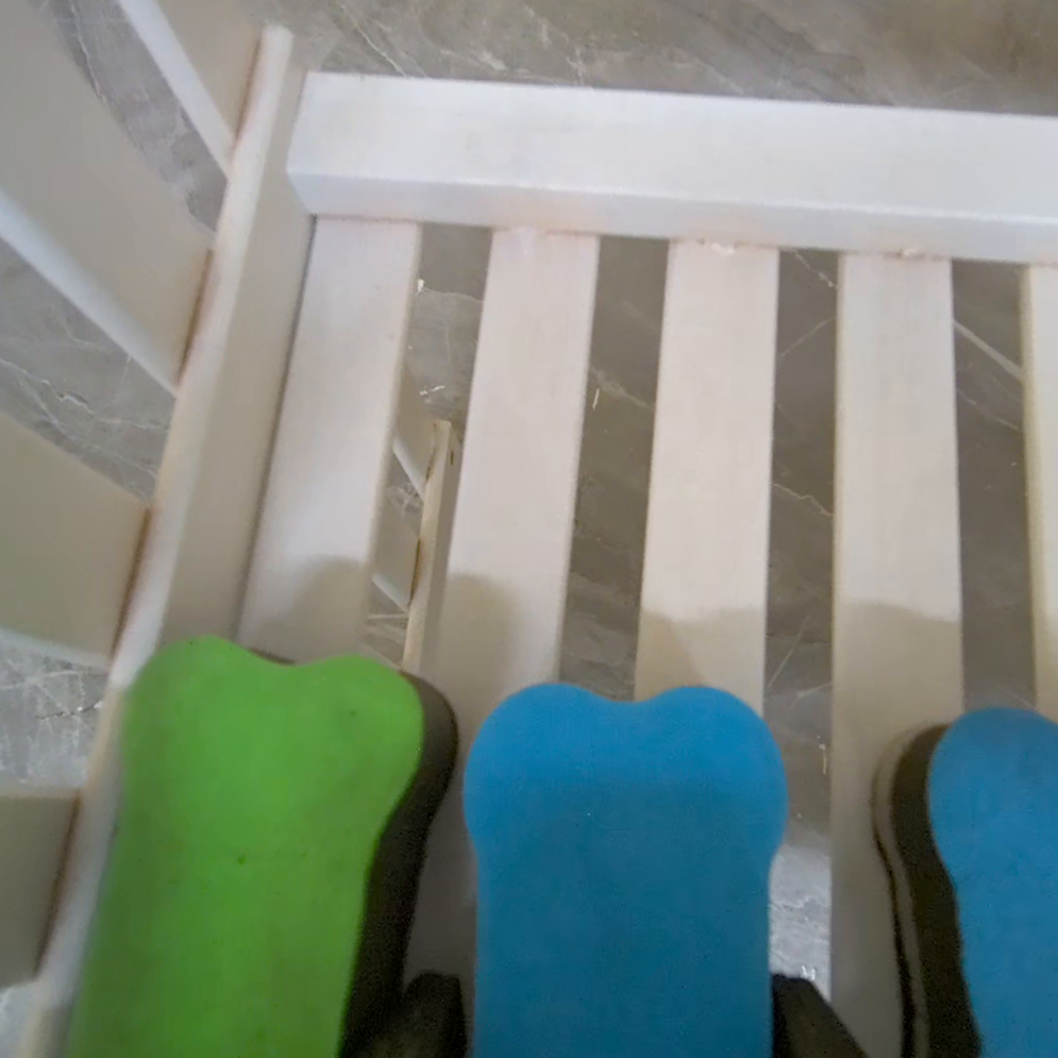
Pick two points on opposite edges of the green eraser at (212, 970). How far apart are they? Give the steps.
Real size ≈ 3.2 cm
Edges: (88, 941), (349, 1003)
Size in pixels = sqrt((349 - 88)^2 + (1003 - 941)^2) = 268 px
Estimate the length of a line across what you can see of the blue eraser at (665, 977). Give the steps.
Real size ≈ 3.5 cm
Edges: (474, 977), (769, 977)
Size in pixels = 769 - 474 = 295 px
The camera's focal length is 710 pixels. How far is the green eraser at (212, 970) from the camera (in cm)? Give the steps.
Distance from the camera = focal length * real size / size in pixels = 710 * 3.2 / 268 = 8.5 cm
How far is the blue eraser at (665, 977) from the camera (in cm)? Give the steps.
Distance from the camera = focal length * real size / size in pixels = 710 * 3.5 / 295 = 8.4 cm
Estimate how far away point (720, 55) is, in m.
0.304
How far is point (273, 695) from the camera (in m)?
0.094
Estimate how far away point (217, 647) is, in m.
0.097
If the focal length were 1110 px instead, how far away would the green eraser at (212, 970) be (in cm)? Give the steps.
Distance from the camera = focal length * real size / size in pixels = 1110 * 3.2 / 268 = 13.3 cm
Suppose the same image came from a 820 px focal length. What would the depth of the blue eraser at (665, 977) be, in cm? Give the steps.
Distance from the camera = focal length * real size / size in pixels = 820 * 3.5 / 295 = 9.7 cm
